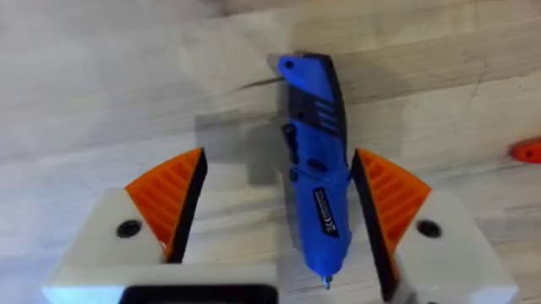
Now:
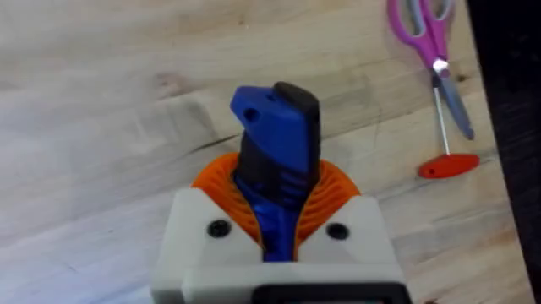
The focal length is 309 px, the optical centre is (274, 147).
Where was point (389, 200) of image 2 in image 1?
[463, 178]
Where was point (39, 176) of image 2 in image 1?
[68, 93]
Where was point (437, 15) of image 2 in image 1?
out of view
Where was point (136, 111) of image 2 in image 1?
[180, 28]
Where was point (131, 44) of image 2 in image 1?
out of view
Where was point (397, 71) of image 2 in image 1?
[525, 15]
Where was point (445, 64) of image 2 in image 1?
out of view
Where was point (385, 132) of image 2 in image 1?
[482, 95]
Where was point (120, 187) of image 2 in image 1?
[156, 119]
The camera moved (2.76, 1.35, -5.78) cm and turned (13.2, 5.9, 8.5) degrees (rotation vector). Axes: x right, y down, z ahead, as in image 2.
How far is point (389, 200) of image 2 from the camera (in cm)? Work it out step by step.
Match in image 1: (463, 178)
Lens distortion: small
Without the rotation = (463, 178) rotated by (-13.2, -5.9, -8.5) degrees = (436, 223)
Parallax in x = 436 − 389 = 47 px
Pixels from centre = 436 − 274 = 162 px
Depth = (focal length × move right − pixels from centre × move ahead) / parallax = (309 × 2.76 − 162 × (-5.78)) / 47 = (852.84 − (-936.36)) / 47 = 1789.2 / 47 = 38.1 cm
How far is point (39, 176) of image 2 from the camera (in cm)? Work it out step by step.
Match in image 1: (68, 93)
Lens distortion: small
Without the rotation = (68, 93) rotated by (-13.2, -5.9, -8.5) degrees = (18, 199)
Parallax in y = 199 − 176 = 23 px
Pixels from centre = 199 − 147 = 52 px
Depth = (focal length × move down − pixels from centre × move ahead) / parallax = (309 × 1.35 − 52 × (-5.78)) / 23 = (417.15 − (-300.56)) / 23 = 717.71 / 23 = 31.2 cm
